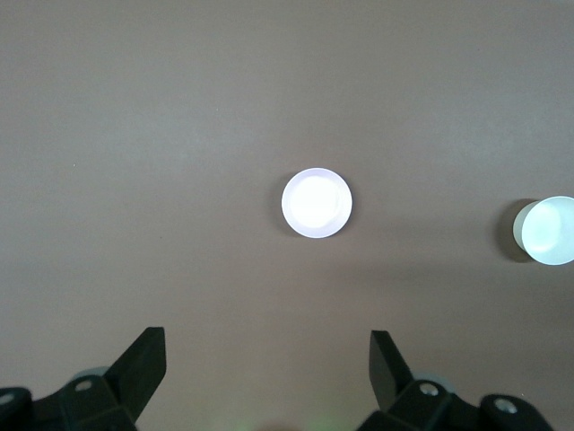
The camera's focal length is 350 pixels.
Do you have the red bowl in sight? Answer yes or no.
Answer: no
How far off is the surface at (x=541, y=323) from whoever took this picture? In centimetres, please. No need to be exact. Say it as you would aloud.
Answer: sixty-five centimetres
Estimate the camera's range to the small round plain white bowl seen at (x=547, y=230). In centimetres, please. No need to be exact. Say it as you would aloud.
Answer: sixty centimetres
